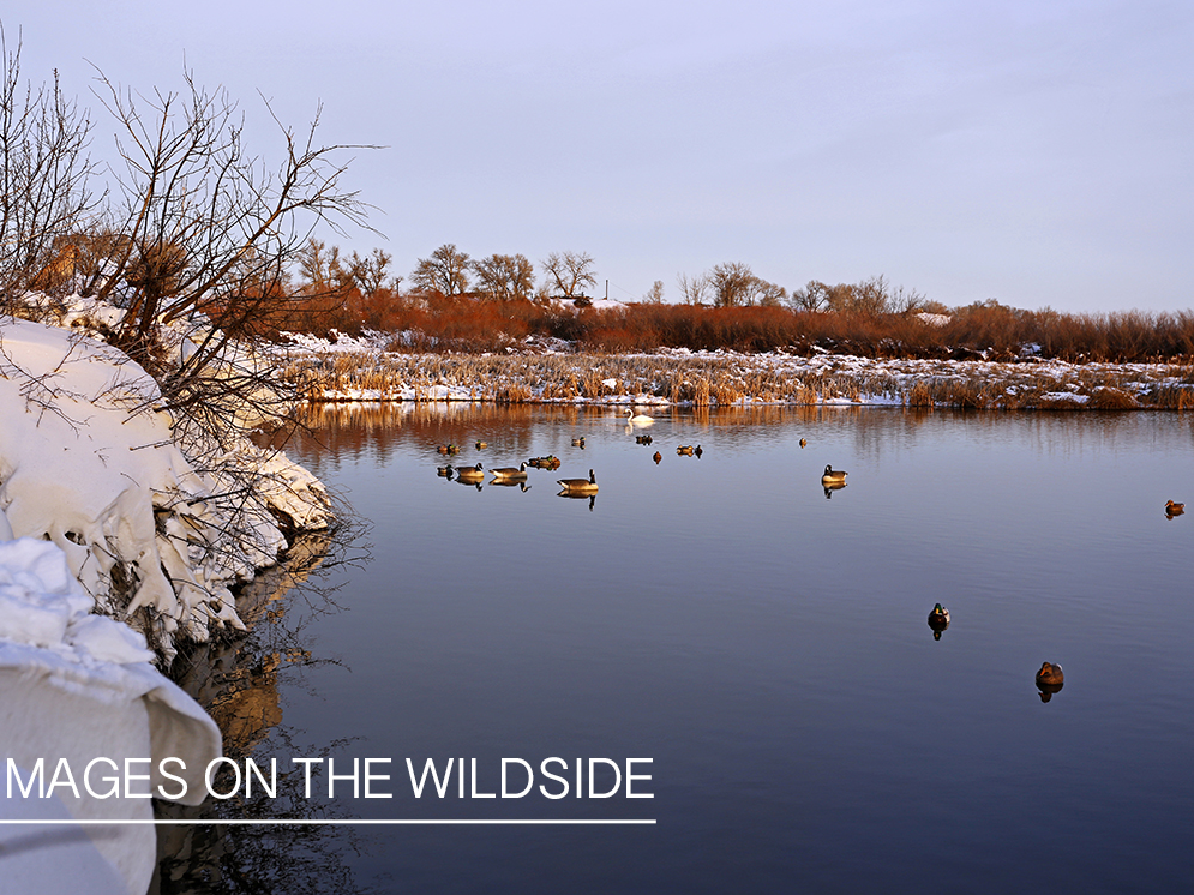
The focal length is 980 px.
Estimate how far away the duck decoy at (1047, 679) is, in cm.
804.7
